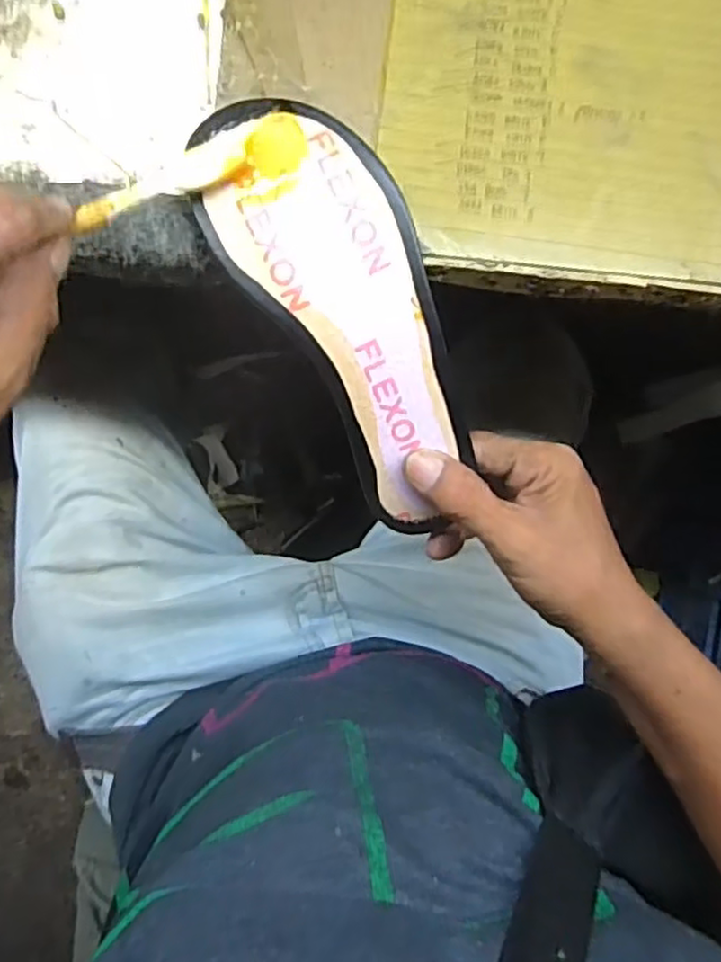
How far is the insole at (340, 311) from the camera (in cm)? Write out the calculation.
Edges: (193, 132), (435, 524)
Actual span: about 22.5 cm
Apparent span = sqrt((435 - 193)^2 + (524 - 132)^2) = 461 px
Focal length: about 690 px
Depth = focal length * actual span / apparent span = 690 * 22.5 / 461 = 33.7 cm
